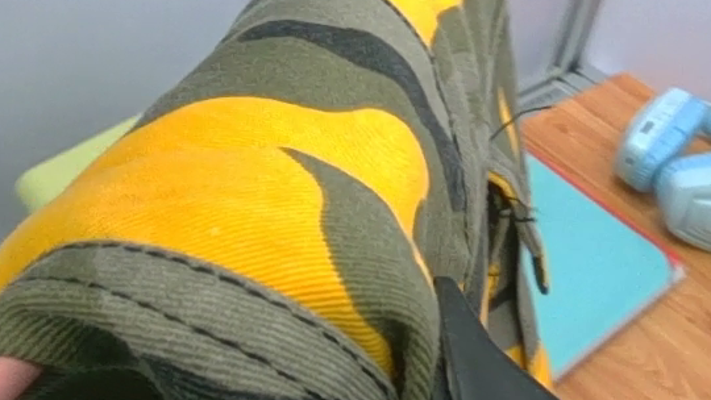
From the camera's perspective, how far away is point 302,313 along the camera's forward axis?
0.293 ft

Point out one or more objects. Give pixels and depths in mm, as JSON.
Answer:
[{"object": "camouflage trousers", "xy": [224, 183], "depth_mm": 103}]

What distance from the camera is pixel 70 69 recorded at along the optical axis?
0.596 meters

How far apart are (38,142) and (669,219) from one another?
1.754 feet

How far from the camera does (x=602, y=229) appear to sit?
76.4 cm

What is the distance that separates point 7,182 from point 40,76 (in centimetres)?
8.7

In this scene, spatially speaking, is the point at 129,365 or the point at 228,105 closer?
the point at 129,365

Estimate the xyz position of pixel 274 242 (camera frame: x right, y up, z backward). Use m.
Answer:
(-0.009, -0.005, -0.096)

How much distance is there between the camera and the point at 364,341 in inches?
3.69

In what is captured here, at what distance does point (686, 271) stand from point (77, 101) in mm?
540

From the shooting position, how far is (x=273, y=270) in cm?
9.3

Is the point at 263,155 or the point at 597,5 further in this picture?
the point at 597,5

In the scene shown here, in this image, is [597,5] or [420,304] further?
[597,5]

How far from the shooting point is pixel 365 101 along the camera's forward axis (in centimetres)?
13.2

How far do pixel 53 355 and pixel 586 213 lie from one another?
28.64 inches

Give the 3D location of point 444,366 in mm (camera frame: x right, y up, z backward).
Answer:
(11, -20, -100)

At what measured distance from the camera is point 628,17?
0.953 metres

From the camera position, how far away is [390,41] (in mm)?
151
